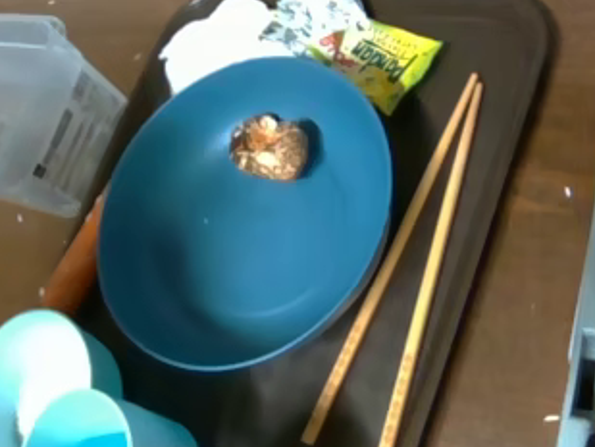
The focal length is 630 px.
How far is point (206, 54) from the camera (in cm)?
46.6
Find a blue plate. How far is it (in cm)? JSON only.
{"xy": [237, 253], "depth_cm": 41.6}
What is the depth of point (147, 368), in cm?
42.2
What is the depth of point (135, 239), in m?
0.429
